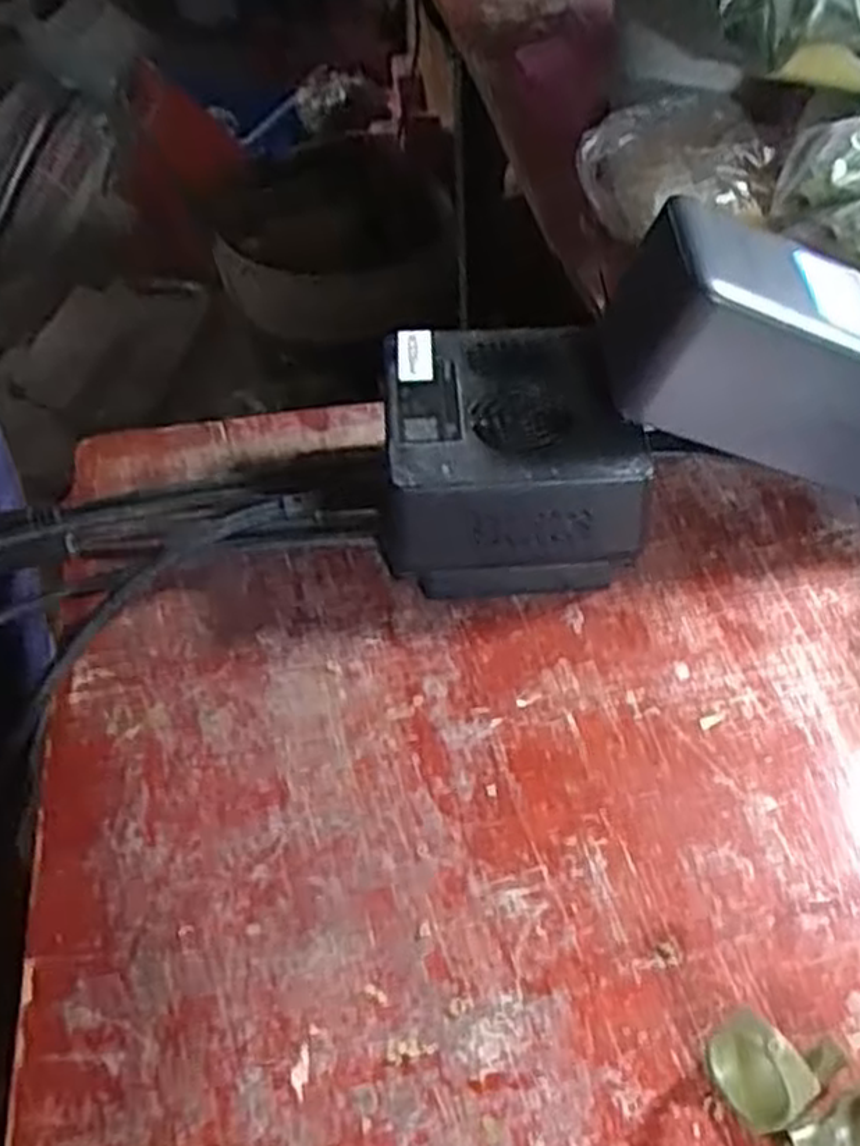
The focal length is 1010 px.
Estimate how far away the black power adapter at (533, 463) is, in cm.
32.0
